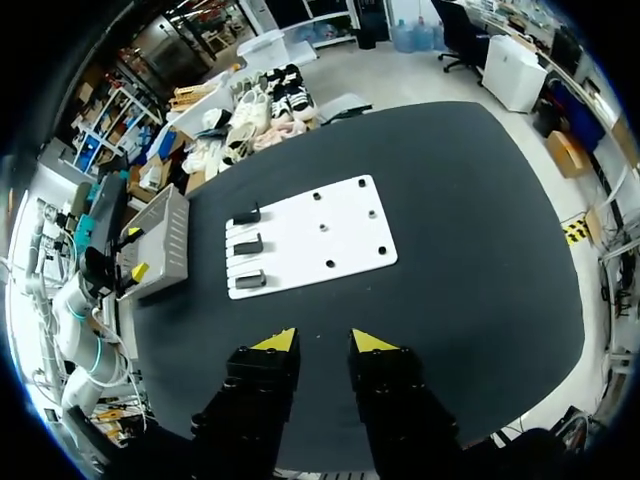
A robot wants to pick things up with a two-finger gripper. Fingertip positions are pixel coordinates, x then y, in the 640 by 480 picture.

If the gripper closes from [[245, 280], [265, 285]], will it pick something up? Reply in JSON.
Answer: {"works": false, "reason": "too_narrow"}

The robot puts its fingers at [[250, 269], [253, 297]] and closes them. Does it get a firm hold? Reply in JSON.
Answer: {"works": true}

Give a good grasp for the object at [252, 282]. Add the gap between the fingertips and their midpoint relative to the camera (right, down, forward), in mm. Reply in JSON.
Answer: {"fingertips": [[253, 270], [257, 294]], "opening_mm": 42, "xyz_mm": [-118, 54, 343]}

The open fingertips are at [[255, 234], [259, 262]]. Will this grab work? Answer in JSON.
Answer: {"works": true}

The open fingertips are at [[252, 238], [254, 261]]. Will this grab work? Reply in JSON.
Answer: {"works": true}

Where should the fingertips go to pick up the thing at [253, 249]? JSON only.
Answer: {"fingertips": [[252, 239], [254, 260]]}

